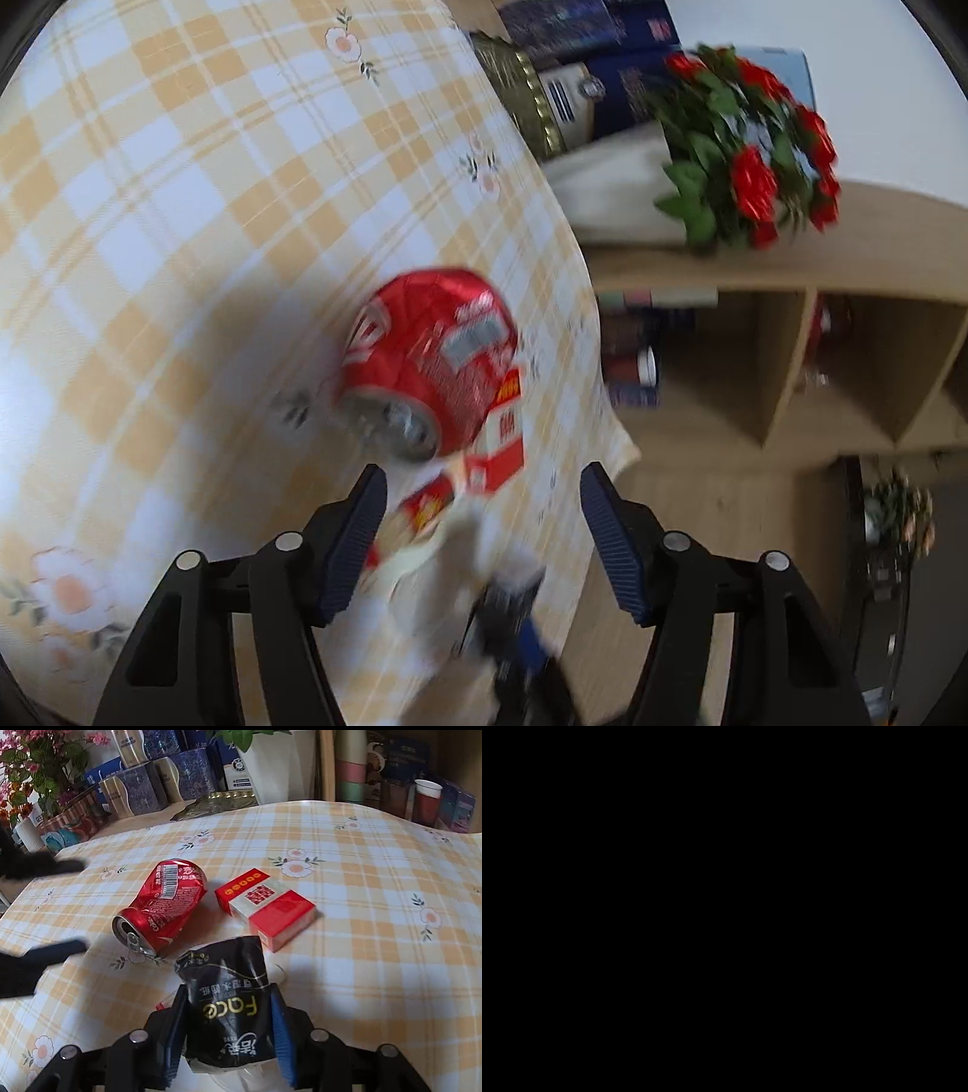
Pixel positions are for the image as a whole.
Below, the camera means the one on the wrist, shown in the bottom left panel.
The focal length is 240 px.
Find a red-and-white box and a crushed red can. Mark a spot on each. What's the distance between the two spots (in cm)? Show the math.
Red-and-white box: at (268, 909), depth ≈ 21.3 cm
Crushed red can: at (162, 909), depth ≈ 20.7 cm
Offset across the image ≈ 9.4 cm
Depth offset = 21.3 − 20.7 = 0.6 cm
Total distance = √(offset across the image² + depth offset²) = √(9.4² + 0.6²) = 9.4 cm
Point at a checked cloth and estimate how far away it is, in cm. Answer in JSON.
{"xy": [383, 955], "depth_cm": 18.2}
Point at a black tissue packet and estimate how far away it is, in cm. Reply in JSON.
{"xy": [227, 994], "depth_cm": 10.6}
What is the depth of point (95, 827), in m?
0.692
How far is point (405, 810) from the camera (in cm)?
36.6
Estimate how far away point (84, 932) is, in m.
0.283
